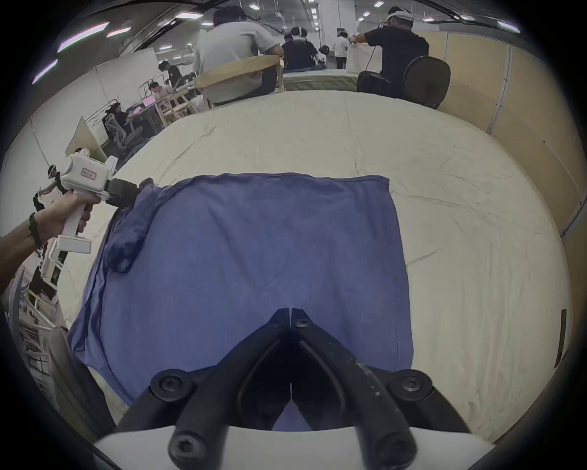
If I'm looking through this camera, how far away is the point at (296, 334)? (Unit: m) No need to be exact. Depth: 0.08 metres.
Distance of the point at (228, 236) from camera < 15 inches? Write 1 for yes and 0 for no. 1
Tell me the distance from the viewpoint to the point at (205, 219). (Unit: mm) 225 millimetres from the camera.
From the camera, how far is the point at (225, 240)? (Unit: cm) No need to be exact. I'd say 20 centimetres.
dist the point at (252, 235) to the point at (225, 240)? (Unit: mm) Close to 35 millimetres.
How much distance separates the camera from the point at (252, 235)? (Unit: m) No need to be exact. 0.20 metres from the camera.
